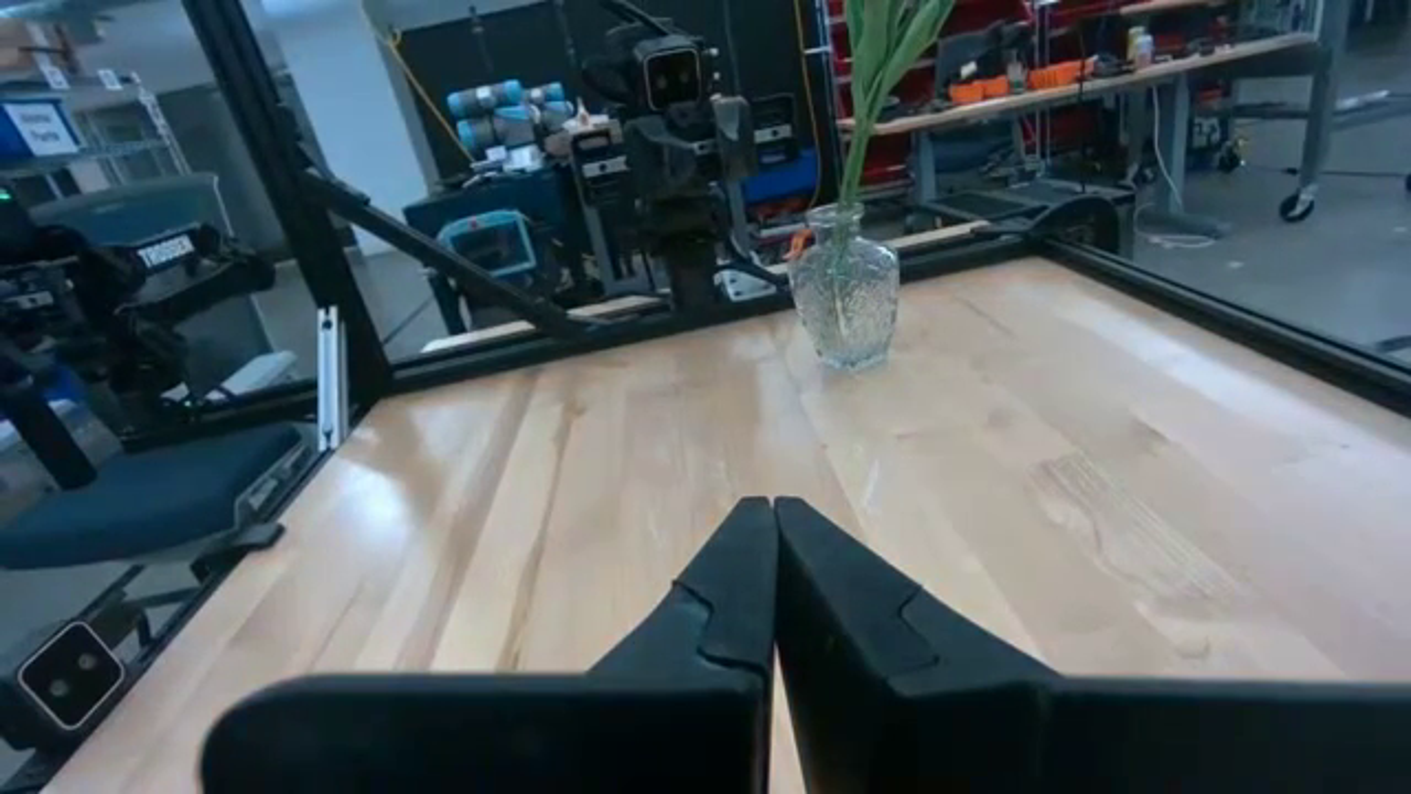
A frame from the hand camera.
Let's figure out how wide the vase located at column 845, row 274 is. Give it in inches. 3.3 in or so.
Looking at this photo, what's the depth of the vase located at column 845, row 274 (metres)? Maybe 0.556 m.
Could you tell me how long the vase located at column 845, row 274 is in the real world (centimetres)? Somewhere around 13.0 cm.
